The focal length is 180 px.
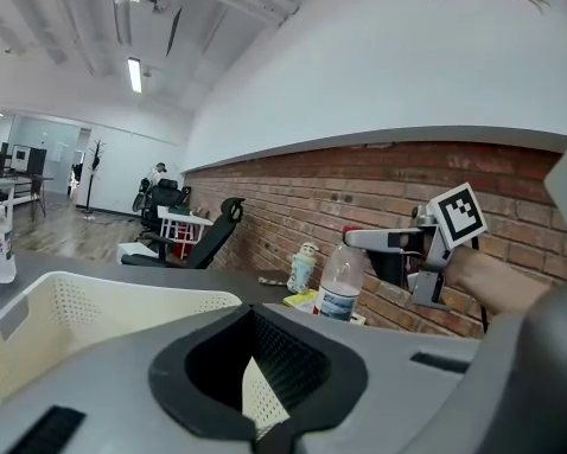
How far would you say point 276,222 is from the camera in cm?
110.5

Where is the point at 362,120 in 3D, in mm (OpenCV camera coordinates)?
(305, -387, 596)

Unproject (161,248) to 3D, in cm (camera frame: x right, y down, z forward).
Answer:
(-98.3, 18.8, 125.3)

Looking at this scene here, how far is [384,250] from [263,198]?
1068mm

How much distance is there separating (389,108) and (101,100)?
5.556 metres

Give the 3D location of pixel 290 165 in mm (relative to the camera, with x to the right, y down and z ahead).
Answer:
(47, -378, 1076)

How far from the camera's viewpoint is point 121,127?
283.7 cm

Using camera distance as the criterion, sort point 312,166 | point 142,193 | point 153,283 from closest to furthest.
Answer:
point 153,283, point 312,166, point 142,193

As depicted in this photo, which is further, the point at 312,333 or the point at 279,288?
the point at 279,288

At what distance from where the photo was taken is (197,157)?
2530 millimetres

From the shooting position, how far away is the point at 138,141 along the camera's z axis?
3.187 meters

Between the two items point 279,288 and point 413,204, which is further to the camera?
point 279,288

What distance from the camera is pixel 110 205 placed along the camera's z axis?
311.8 cm

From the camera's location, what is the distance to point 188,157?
10.880ft

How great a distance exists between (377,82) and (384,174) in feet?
1.165

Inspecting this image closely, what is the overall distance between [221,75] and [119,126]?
9.470 feet

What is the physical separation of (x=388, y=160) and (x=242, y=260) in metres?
1.121

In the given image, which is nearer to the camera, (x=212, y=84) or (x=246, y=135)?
(x=246, y=135)

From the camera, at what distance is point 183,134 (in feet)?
12.592

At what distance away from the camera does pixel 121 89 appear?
2535 mm

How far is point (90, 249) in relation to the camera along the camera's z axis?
5.050 ft

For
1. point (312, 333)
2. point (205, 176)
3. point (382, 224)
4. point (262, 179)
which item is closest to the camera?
point (312, 333)

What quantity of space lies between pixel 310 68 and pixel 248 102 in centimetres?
73.2
